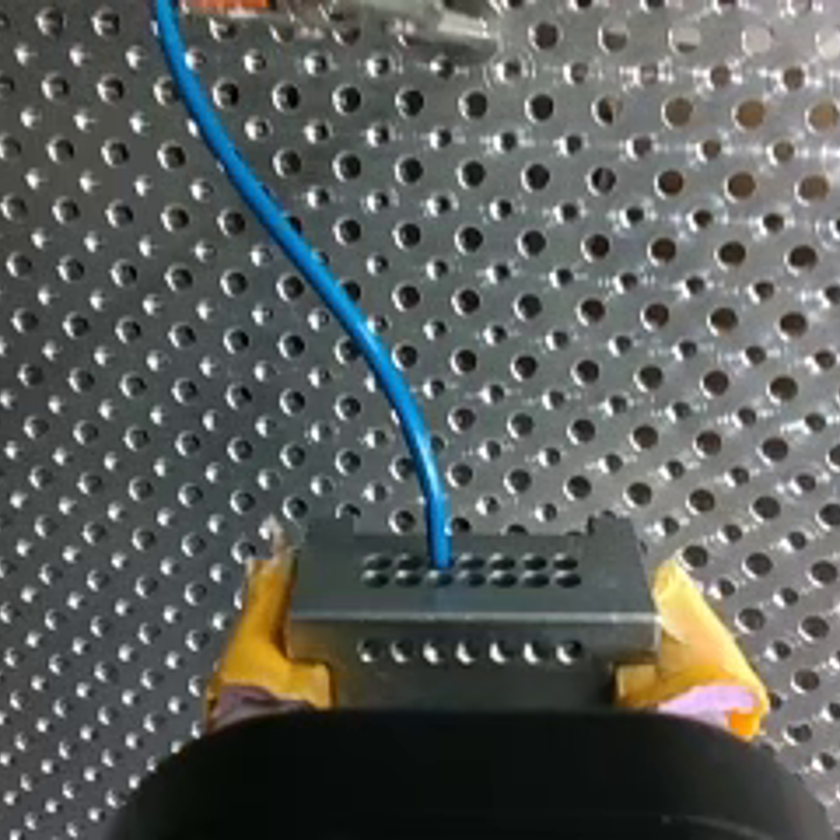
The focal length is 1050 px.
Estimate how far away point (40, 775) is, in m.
0.445
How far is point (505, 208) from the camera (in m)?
0.331
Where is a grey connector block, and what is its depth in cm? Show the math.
Location: (505, 631)
Opposite edges: (288, 617), (655, 612)
Size in the image = sqrt((655 - 288)^2 + (617 - 612)^2) = 367 px
True size ≈ 4.3 cm
Distance = focal length * true size / size in the image = 1050 * 4.3 / 367 = 12.3 cm
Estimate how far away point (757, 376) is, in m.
0.324
